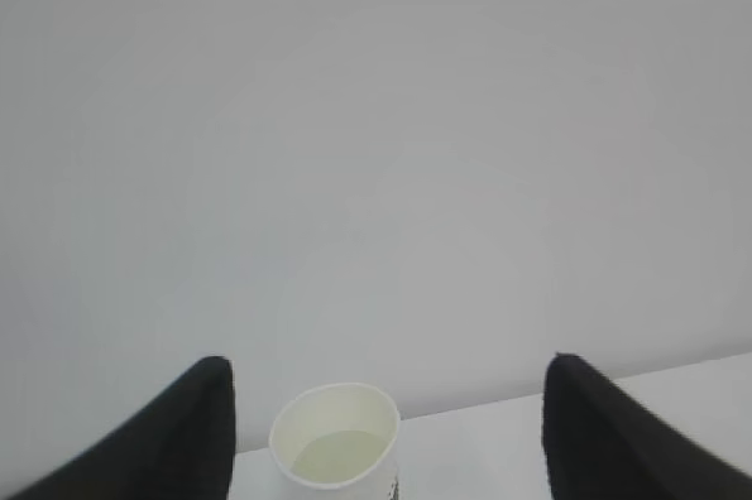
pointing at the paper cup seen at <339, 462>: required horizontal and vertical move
1.1 in to the left, then 8.2 in down
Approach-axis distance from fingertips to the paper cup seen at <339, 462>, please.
8.8 in
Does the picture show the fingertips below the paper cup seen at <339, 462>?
no
